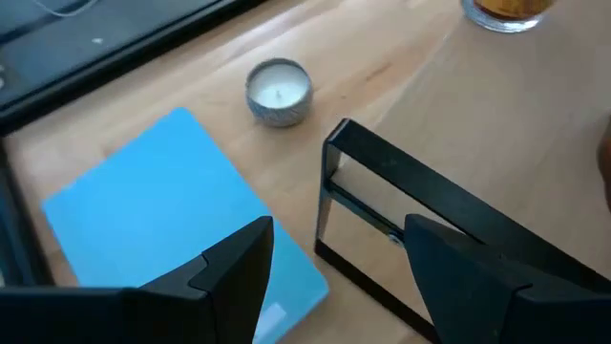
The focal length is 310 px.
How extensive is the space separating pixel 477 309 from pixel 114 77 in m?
0.381

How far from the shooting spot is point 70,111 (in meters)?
0.315

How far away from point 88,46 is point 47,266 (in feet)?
5.101

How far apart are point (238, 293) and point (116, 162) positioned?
0.267m

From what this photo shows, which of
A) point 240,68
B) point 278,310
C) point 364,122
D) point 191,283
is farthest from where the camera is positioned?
point 240,68

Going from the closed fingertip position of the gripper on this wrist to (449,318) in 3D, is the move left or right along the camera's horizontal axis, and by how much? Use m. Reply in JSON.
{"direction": "right", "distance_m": 0.026}

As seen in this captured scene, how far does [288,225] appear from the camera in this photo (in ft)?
0.865

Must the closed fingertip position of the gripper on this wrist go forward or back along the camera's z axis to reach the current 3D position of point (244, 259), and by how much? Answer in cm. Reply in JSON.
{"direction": "back", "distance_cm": 3.5}

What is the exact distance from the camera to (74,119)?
31.1 cm

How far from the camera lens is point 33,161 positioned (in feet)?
0.961

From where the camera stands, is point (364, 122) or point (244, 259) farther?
point (364, 122)

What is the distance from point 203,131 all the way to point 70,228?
139 mm

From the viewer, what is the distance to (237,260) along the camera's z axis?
0.071m

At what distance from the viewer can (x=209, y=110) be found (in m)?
0.312

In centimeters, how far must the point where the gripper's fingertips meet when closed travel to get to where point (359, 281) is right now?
15.3

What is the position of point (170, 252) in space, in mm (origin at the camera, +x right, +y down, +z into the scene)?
(-111, 63, 250)

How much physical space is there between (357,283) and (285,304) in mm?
58

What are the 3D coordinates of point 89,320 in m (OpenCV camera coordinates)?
(-0.025, 0.017, 0.036)

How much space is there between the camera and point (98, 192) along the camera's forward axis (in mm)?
272

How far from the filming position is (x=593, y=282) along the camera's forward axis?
0.312 feet

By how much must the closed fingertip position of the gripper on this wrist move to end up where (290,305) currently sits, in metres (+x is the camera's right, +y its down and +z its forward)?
(-0.023, 0.078, 0.121)

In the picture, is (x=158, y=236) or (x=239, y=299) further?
(x=158, y=236)

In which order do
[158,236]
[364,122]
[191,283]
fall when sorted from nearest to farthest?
1. [191,283]
2. [158,236]
3. [364,122]

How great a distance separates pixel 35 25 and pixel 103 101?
1.721 metres

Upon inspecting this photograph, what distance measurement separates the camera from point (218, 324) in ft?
0.200

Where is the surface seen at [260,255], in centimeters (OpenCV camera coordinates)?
(-1.3, 2.3, 8.7)

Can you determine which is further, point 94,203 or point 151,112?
point 151,112
